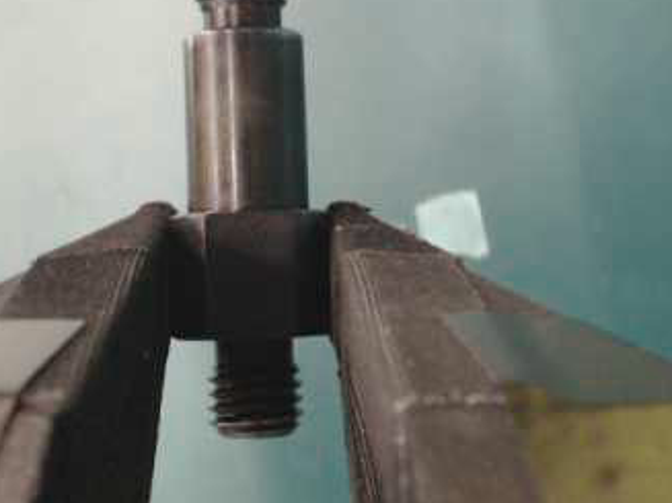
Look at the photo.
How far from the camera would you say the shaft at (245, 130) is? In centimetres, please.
Approx. 15.7 centimetres

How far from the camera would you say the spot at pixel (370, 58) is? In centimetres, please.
Approx. 25.7 centimetres

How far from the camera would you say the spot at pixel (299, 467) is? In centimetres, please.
Approx. 23.2 centimetres

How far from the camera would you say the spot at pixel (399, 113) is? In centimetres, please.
Approx. 25.2 centimetres

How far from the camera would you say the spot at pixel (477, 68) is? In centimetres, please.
Approx. 25.3 centimetres

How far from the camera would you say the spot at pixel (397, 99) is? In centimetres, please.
Approx. 25.3 centimetres

